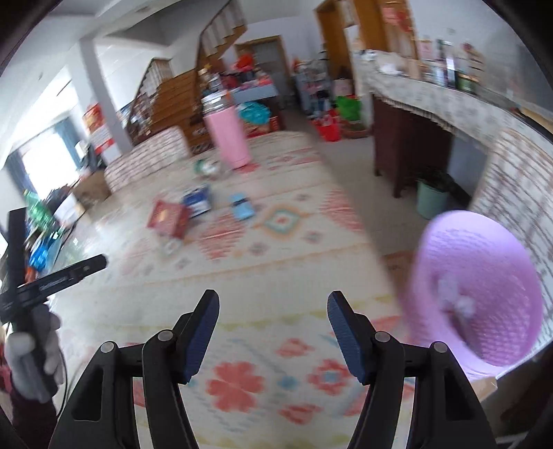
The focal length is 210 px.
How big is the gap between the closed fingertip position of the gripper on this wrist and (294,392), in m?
0.095

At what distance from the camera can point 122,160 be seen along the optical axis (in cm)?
68.8

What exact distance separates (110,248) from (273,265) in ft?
1.334

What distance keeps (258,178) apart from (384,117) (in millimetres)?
1277

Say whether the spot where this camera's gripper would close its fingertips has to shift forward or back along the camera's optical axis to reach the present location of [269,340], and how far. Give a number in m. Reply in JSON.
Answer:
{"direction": "forward", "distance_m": 0.055}

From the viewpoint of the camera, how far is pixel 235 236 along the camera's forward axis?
302mm

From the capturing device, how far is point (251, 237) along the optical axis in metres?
0.294

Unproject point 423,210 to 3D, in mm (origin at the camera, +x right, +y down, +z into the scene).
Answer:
(1011, -184, 1158)

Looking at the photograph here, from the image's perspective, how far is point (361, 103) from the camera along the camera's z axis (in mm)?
2305

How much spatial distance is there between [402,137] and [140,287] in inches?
58.12

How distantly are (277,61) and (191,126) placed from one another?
2.693 m

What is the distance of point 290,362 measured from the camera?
0.164m

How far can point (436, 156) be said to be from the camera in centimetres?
111.3

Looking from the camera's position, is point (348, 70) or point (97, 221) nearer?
point (97, 221)

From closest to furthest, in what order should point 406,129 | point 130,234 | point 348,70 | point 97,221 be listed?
point 130,234 < point 97,221 < point 406,129 < point 348,70

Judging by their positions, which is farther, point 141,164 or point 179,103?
point 179,103

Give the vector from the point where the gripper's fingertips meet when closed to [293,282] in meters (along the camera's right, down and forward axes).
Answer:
(0.021, 0.011, 0.096)

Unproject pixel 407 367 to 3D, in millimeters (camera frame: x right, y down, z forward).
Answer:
(51, 49, 57)

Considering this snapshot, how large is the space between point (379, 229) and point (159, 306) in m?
1.305

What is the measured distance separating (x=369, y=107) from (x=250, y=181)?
2.668 meters

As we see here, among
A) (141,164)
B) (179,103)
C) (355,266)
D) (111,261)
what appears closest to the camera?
(355,266)

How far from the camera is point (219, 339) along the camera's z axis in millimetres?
194

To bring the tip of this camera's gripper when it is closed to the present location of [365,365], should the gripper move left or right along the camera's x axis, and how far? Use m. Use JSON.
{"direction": "right", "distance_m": 0.032}

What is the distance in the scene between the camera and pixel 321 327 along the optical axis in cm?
18.1

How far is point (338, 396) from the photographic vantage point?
13.1cm

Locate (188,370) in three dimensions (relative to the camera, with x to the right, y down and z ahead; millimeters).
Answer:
(-31, 48, 62)

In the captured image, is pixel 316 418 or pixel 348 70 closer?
pixel 316 418
